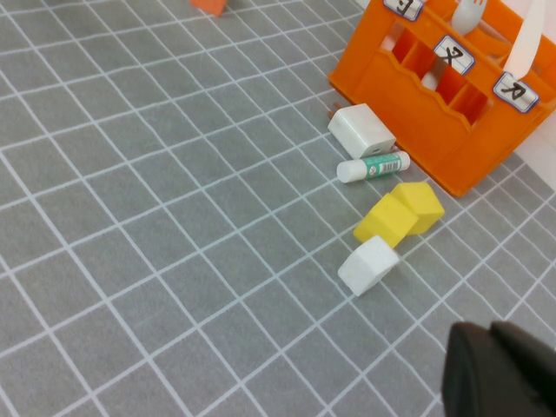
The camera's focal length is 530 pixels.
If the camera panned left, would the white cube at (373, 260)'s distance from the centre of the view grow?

Yes

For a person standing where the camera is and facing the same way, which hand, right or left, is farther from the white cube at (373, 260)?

Left

